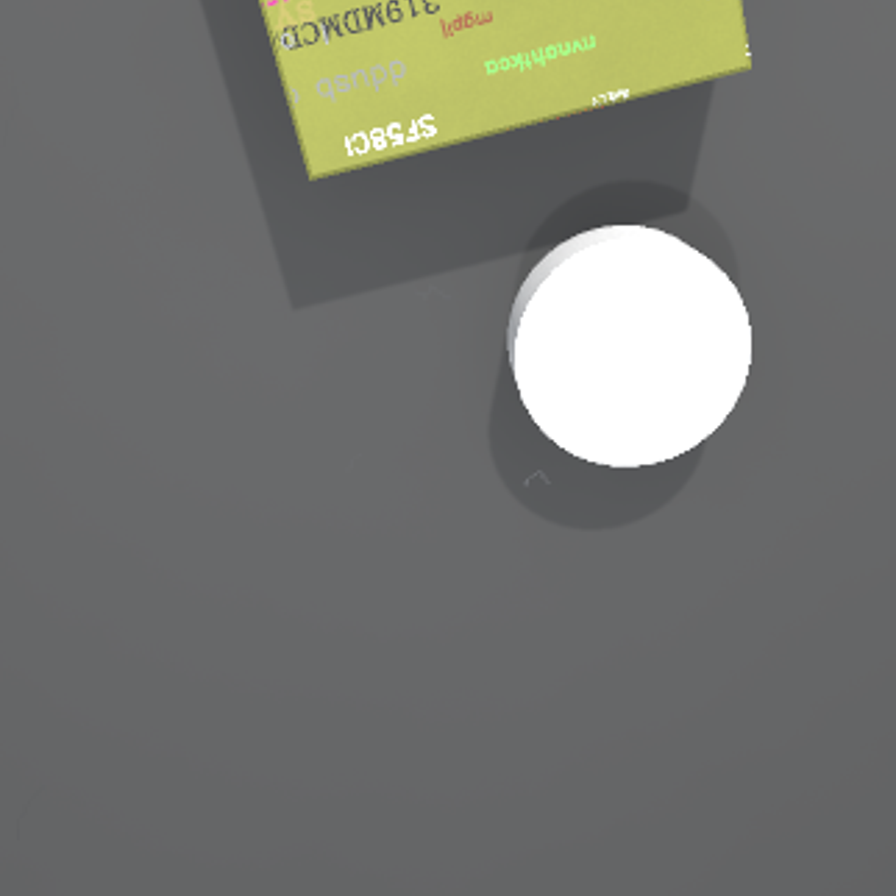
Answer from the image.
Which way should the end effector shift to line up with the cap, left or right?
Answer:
Right.
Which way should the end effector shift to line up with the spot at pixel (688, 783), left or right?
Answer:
Right.
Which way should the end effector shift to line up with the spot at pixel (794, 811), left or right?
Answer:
Right.
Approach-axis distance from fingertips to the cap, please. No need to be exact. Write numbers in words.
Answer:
Twelve centimetres.
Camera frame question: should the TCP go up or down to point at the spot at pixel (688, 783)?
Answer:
Down.
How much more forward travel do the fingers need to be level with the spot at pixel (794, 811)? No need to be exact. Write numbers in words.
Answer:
Fourteen centimetres.
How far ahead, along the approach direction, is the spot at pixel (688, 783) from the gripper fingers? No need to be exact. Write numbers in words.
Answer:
Fourteen centimetres.
